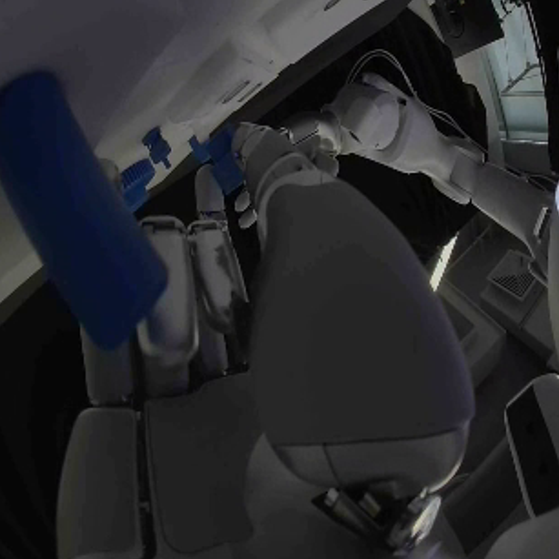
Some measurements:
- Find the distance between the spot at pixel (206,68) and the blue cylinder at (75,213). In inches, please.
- 4.2 in
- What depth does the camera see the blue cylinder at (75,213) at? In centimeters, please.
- 3.2 cm
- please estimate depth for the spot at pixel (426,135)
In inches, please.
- 14.5 in
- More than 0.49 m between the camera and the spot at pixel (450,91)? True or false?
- true
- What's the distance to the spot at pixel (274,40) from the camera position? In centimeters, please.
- 10.9 cm
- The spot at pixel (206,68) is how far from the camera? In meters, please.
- 0.102 m
